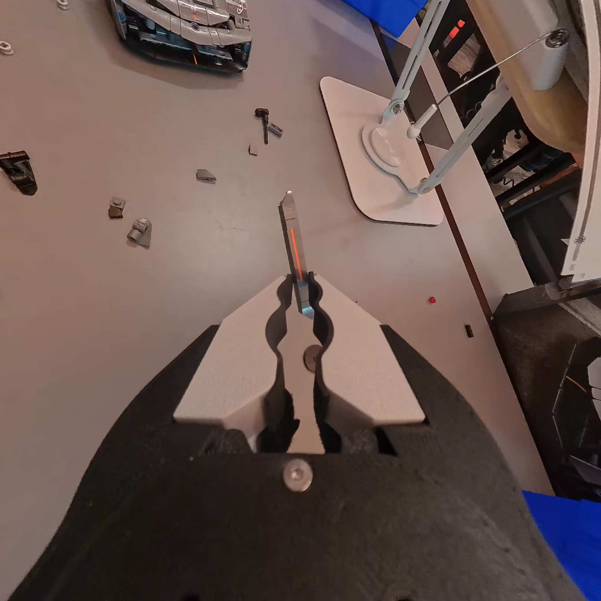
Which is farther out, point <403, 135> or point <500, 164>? point <500, 164>
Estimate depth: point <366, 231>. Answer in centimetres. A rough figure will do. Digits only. 30
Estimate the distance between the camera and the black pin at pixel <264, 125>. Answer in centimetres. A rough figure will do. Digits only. 27
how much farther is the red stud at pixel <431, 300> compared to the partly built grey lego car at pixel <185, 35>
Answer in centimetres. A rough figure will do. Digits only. 8
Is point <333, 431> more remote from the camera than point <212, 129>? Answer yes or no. No
